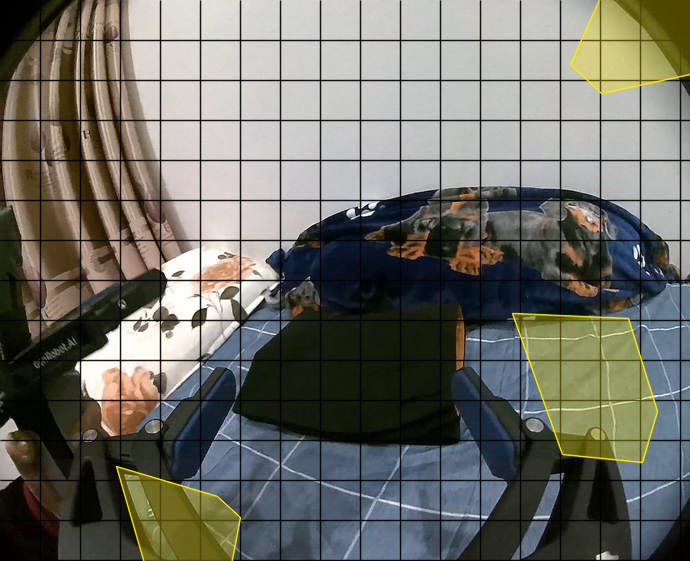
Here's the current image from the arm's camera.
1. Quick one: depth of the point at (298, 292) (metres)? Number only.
0.503
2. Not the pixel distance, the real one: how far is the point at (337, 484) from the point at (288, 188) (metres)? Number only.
0.605
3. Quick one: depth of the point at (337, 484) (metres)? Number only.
0.225
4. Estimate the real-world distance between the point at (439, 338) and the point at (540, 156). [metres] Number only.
0.386
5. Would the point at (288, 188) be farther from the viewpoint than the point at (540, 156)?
Yes
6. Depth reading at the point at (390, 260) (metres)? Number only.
0.405
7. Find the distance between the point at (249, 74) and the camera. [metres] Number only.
0.453
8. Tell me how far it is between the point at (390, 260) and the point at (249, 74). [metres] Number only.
0.574
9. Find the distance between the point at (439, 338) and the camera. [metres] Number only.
0.310
